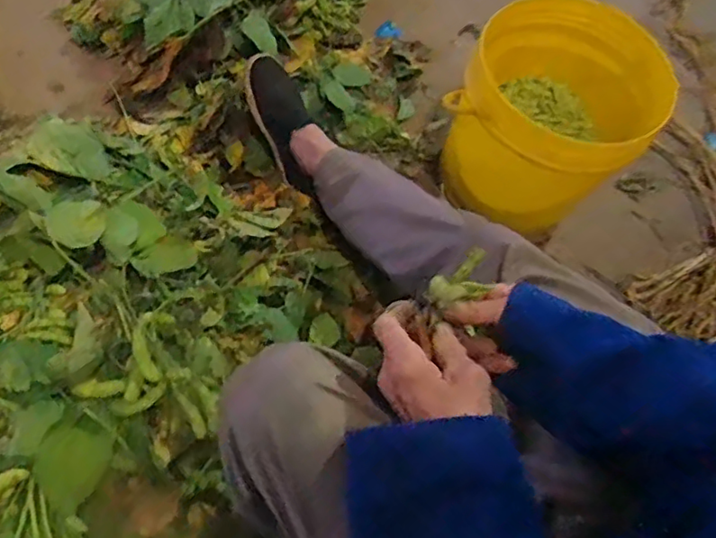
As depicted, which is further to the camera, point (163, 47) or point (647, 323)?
point (163, 47)

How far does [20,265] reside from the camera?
26.14 inches

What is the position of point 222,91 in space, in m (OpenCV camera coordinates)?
(-0.227, -0.295, 0.964)

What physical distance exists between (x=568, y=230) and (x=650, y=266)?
129mm

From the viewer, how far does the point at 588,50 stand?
2.831 feet

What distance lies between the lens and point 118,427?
57.4 cm

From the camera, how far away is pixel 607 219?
3.246 feet

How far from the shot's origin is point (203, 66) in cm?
97.4

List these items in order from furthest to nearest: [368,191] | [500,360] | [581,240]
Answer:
[581,240]
[368,191]
[500,360]

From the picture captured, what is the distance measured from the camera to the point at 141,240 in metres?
0.688

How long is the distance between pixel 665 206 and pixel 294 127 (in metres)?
0.602

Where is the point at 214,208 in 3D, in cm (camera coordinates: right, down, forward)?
(-20.4, -8.6, 83.1)

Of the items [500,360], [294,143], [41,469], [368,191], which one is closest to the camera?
[500,360]

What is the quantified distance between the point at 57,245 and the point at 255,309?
0.235 meters

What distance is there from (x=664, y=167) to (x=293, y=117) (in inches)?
24.62

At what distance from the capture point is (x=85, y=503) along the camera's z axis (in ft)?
1.826

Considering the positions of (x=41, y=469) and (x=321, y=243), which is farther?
(x=321, y=243)

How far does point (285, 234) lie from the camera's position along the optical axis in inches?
35.17

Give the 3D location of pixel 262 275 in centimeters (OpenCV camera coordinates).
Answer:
(-12.4, 0.8, 76.8)

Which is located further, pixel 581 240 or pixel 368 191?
pixel 581 240

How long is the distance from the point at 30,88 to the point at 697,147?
114.2cm

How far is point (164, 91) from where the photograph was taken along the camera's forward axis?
0.978 metres

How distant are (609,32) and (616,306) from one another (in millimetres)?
435
